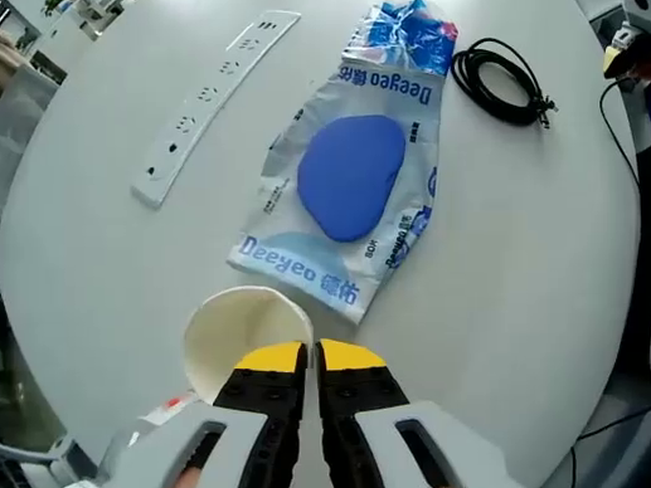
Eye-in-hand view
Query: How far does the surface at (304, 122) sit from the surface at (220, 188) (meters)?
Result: The distance is about 0.092 meters.
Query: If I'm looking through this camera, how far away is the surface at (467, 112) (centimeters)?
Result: 20.7 centimeters from the camera.
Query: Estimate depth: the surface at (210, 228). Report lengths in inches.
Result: Around 8.3 inches.
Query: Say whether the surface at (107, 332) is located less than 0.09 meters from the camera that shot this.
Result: nope
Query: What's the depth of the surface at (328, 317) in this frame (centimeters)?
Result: The depth is 19.3 centimeters.
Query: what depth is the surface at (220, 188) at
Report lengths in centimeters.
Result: Looks like 21.7 centimeters.
